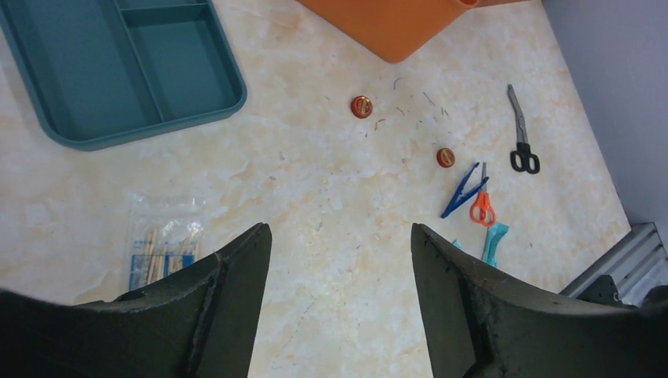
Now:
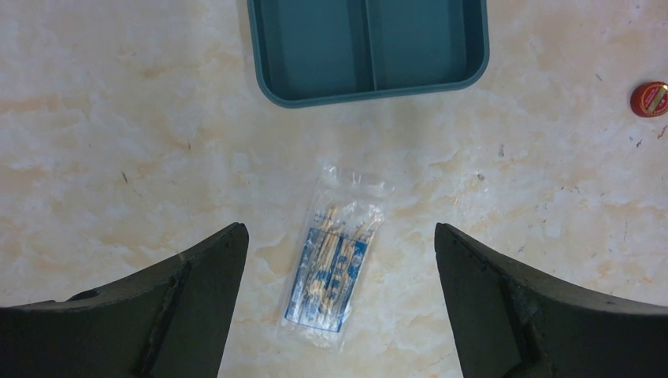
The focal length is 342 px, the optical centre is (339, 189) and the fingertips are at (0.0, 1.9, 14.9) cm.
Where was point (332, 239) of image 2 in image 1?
[158, 260]
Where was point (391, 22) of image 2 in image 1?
[166, 73]
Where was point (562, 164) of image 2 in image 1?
[325, 157]
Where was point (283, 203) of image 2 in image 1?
[97, 243]
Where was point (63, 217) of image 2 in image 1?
out of view
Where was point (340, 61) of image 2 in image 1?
[127, 107]
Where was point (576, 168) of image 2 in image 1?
[335, 158]
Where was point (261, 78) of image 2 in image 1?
[47, 127]
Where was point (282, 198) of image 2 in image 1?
[95, 238]
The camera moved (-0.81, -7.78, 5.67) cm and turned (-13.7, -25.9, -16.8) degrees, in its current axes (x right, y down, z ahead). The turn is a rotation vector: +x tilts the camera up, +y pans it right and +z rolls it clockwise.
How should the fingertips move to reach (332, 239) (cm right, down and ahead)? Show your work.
Match in image 1: (158, 260)
Lens distortion: small
Without the rotation = (158, 260) rotated by (13.7, 25.9, 16.8) degrees = (327, 146)
Shift in y = 146 - 239 = -93 px
Pixels from centre = 146 - 189 = -43 px
Depth = (focal length * move down - pixels from centre * move ahead) / shift = (342 * (-7.78) - (-43) * 5.67) / (-93) = (-2660.76 - (-243.81)) / (-93) = -2416.95 / (-93) = 26.0 cm
Right of the camera = (x - centre x) * depth / focal length = (332 - 339) * 26.0 / 342 = -0.5 cm
Down from the camera = (y - centre y) * depth / focal length = (239 - 189) * 26.0 / 342 = 3.8 cm
From the fingertips = (right, down, depth) - fingertips = (-0.5, 3.8, 26.0) - (0.0, 1.9, 14.9) = (-0.5, 1.9, 11.1) cm
Between the fingers? no
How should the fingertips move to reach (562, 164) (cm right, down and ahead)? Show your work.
Match in image 1: (325, 157)
Lens distortion: small
Without the rotation = (325, 157) rotated by (13.7, 25.9, 16.8) degrees = (516, 85)
Shift in y = 85 - 164 = -79 px
Pixels from centre = 85 - 189 = -104 px
Depth = (focal length * move down - pixels from centre * move ahead) / shift = (342 * (-7.78) - (-104) * 5.67) / (-79) = (-2660.76 - (-589.68)) / (-79) = -2071.08 / (-79) = 26.2 cm
Right of the camera ~ 17.3 cm
Down from the camera ~ -1.9 cm
From the fingertips = (right, down, depth) - fingertips = (17.3, -1.9, 26.2) - (0.0, 1.9, 14.9) = (17.3, -3.8, 11.3) cm
Between the fingers? no
